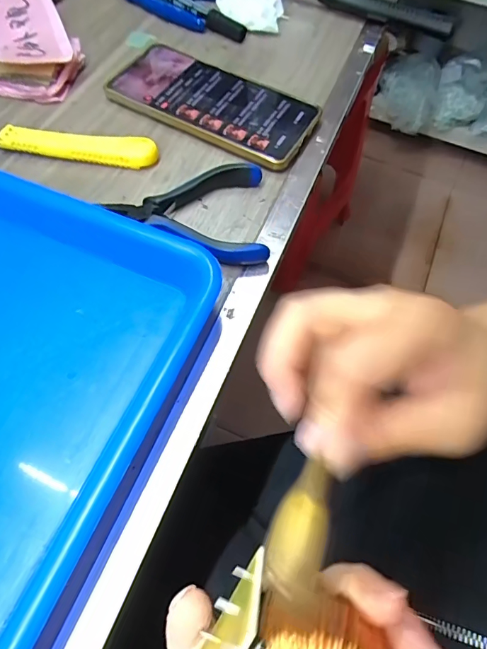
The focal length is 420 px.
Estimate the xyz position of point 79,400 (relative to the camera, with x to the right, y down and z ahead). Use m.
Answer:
(-0.091, 0.042, 0.232)

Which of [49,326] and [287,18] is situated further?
[287,18]

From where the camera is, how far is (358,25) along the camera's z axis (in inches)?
16.37

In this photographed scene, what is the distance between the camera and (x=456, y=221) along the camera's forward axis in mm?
1268

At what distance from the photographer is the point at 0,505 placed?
0.207 m

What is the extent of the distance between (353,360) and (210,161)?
230 mm

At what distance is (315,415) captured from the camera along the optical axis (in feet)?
0.530

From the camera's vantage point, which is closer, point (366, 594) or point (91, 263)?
point (366, 594)

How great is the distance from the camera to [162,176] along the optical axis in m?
0.312

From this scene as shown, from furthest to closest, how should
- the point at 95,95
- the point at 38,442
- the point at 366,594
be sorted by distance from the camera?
the point at 95,95, the point at 38,442, the point at 366,594

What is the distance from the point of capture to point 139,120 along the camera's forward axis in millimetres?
339

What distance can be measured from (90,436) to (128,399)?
27mm

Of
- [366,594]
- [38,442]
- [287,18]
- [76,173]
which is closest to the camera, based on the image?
[366,594]

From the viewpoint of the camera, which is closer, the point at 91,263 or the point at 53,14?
the point at 91,263

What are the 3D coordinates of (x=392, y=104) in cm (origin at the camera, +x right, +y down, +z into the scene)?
(45.6, -67.5, 128.7)

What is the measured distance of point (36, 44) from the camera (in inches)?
13.57

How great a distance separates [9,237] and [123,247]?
73 millimetres

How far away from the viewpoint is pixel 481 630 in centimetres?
22.1

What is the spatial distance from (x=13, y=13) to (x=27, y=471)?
1.217 ft

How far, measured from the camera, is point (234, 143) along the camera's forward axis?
314mm

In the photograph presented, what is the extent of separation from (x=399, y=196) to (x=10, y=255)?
137.7 centimetres

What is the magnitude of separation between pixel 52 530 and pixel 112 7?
1.541ft

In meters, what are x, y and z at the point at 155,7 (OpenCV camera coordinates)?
(-0.084, -0.303, 0.401)
